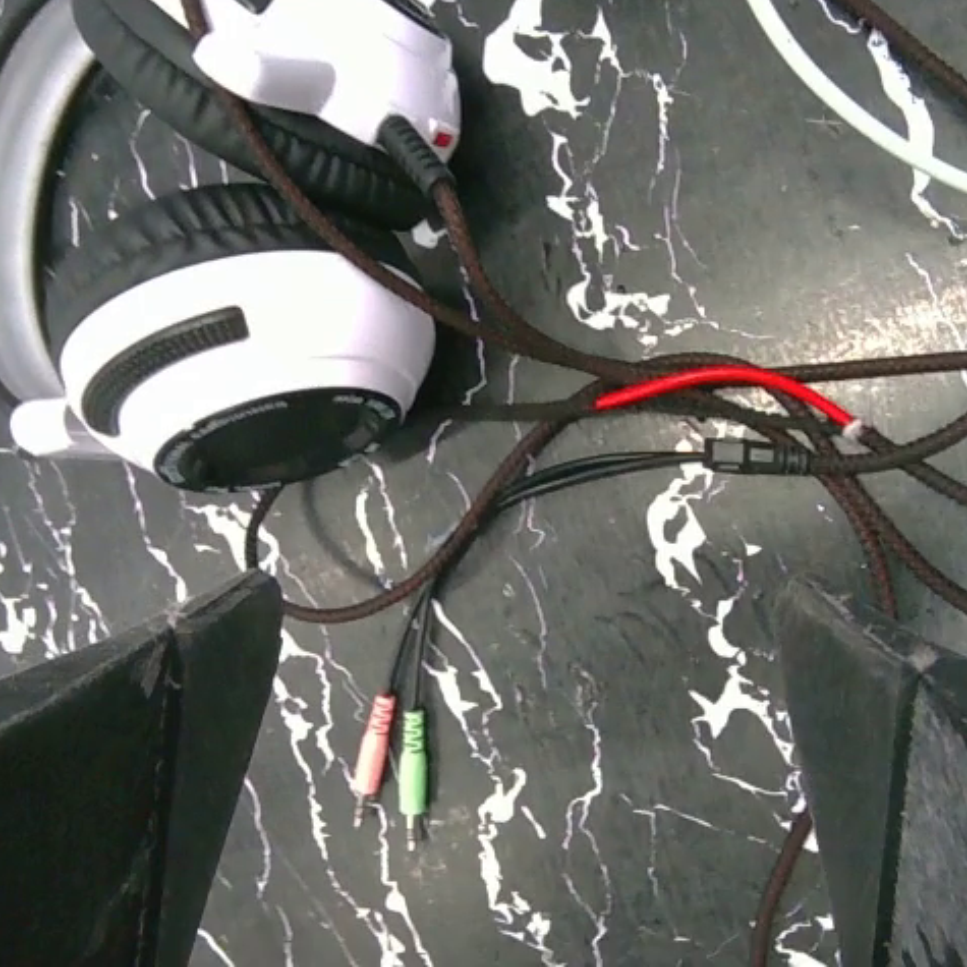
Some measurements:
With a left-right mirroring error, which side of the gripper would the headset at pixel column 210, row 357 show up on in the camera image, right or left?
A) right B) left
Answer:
A) right
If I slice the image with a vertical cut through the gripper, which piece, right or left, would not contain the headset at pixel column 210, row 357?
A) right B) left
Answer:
A) right
